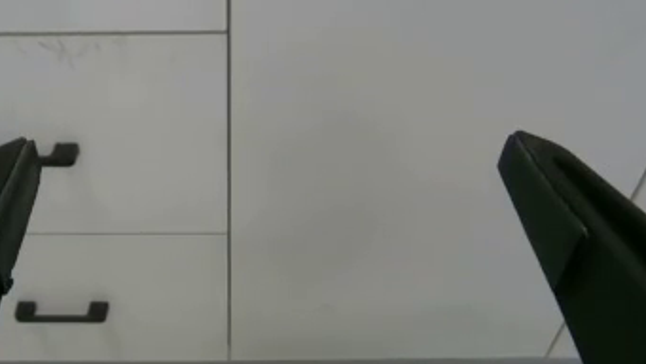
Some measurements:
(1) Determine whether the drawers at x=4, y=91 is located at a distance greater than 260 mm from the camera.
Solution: Yes.
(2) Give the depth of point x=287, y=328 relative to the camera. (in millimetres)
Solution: 720
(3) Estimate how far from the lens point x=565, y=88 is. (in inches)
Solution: 22.2
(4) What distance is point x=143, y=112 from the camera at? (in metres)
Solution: 0.525
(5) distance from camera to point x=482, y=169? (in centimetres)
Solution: 60.8
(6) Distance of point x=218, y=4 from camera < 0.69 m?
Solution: Yes.
